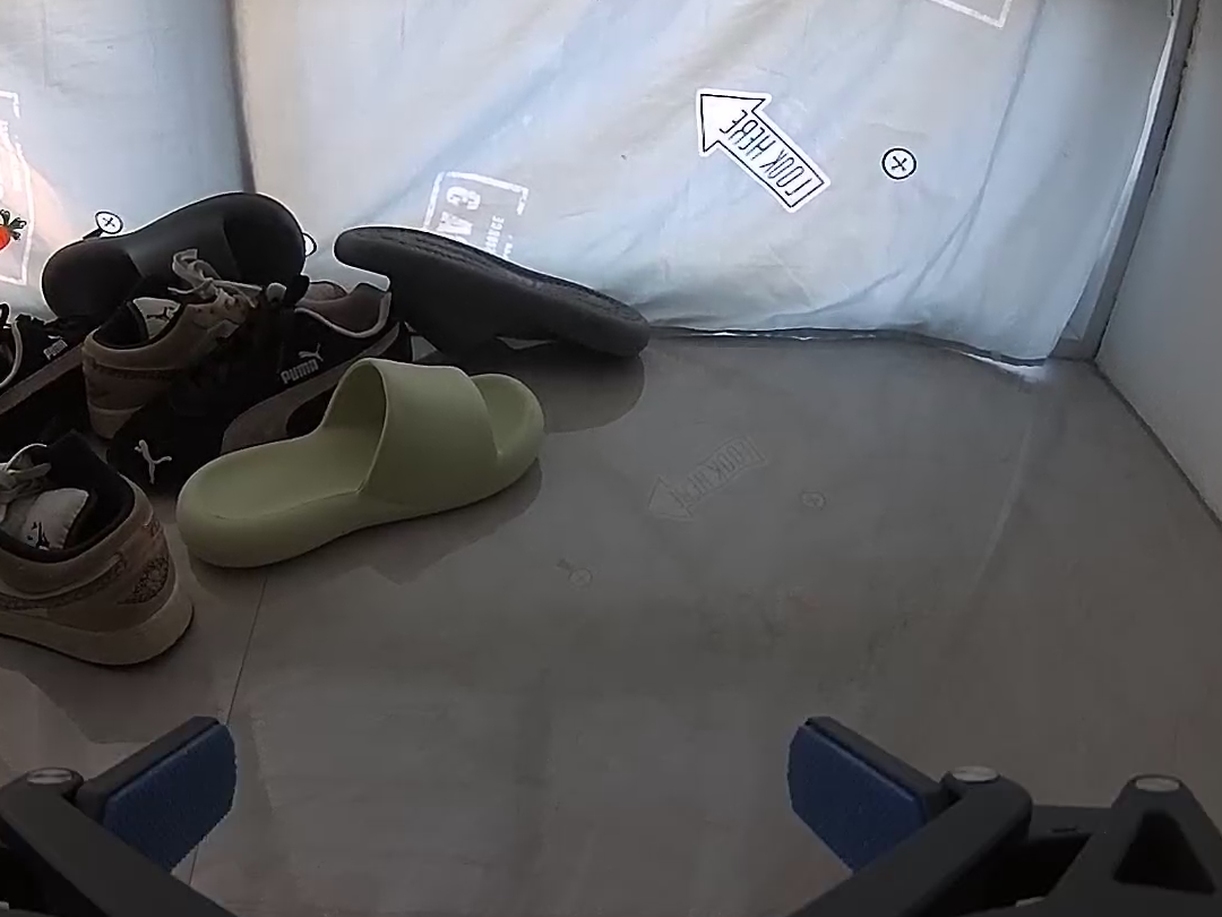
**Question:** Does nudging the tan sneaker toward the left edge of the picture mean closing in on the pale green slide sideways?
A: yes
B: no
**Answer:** B

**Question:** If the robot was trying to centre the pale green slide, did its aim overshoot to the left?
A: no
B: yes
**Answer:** A

